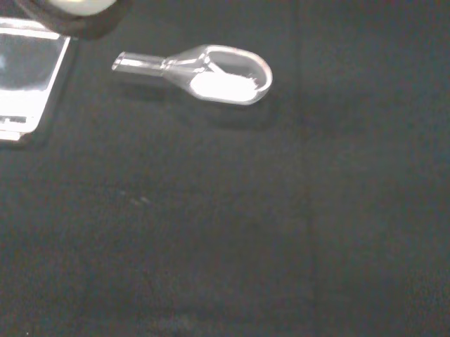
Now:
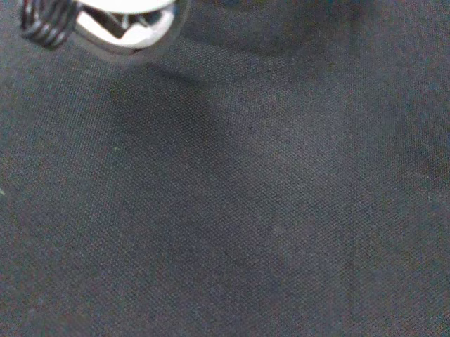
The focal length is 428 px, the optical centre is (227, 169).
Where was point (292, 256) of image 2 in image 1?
[284, 220]
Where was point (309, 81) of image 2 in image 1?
[285, 138]
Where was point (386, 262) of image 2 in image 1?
[329, 220]
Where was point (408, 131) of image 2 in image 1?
[337, 159]
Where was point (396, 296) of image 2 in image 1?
[335, 235]
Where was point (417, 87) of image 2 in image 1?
[341, 136]
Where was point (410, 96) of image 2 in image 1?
[338, 141]
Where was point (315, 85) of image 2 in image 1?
[288, 140]
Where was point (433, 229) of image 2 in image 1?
[352, 204]
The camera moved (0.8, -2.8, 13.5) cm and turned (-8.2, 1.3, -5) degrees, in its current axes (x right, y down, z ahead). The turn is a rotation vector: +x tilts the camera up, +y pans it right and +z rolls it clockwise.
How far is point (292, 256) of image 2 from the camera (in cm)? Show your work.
Match in image 1: (284, 220)
Lens distortion: small
With the camera's turn undone = (284, 220) rotated by (8.2, -1.3, 5) degrees = (272, 163)
Disparity in y = 163 - 256 = -93 px
Pixels from centre = 163 - 169 = -6 px
Depth = (focal length × move down - pixels from centre × move ahead) / disparity = (428 × (-2.8) - (-6) × 13.5) / (-93) = (-1198.4 - (-81)) / (-93) = -1117.4 / (-93) = 12.0 cm
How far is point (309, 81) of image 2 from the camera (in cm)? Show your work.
Match in image 1: (285, 138)
Lens distortion: small
With the camera's turn undone = (285, 138) rotated by (8.2, -1.3, 5) degrees = (281, 81)
Disparity in x = 281 - 309 = -28 px
Pixels from centre = 281 - 227 = 54 px
Depth = (focal length × move right - pixels from centre × move ahead) / disparity = (428 × 0.8 - 54 × 13.5) / (-28) = (342.4 - 729) / (-28) = -386.6 / (-28) = 13.8 cm
